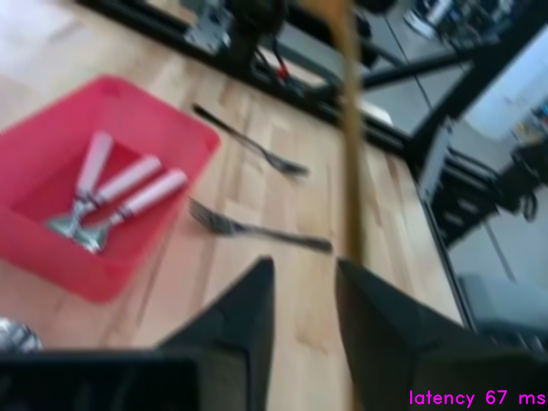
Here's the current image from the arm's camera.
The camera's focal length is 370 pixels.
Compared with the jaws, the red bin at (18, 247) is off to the left.
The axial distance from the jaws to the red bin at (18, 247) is 0.12 meters.
